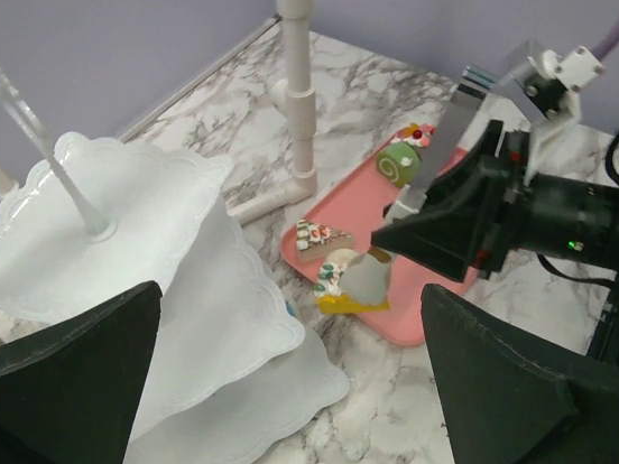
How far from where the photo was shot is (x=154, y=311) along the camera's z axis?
0.14m

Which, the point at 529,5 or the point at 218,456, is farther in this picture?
the point at 529,5

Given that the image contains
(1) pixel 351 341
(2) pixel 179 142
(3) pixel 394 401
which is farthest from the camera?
(2) pixel 179 142

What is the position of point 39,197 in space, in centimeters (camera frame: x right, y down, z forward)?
(-18.9, -2.4, 30.6)

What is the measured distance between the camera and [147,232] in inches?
11.25

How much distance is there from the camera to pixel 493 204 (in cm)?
27.6

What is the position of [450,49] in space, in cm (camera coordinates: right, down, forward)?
(24.5, -31.7, 76.5)

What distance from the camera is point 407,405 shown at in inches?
17.93

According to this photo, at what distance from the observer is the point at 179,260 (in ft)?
0.85

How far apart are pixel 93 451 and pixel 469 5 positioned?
0.78 m

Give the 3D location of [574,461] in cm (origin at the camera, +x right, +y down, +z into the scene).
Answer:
(4.0, 3.4, 6.4)

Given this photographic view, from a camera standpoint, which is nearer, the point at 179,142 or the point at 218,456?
the point at 218,456

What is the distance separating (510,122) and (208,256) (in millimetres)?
533

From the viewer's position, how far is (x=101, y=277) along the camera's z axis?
265 millimetres

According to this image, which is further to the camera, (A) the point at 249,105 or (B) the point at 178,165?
(A) the point at 249,105

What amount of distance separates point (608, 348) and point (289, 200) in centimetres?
41.3

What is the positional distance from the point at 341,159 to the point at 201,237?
0.30 m

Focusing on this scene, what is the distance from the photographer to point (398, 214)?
35.6cm

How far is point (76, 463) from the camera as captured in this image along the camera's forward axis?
94 mm

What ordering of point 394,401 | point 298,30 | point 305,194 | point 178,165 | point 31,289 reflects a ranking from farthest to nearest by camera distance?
point 305,194 → point 394,401 → point 298,30 → point 178,165 → point 31,289

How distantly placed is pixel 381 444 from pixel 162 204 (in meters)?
0.32

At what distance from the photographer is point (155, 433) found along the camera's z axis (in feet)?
1.48
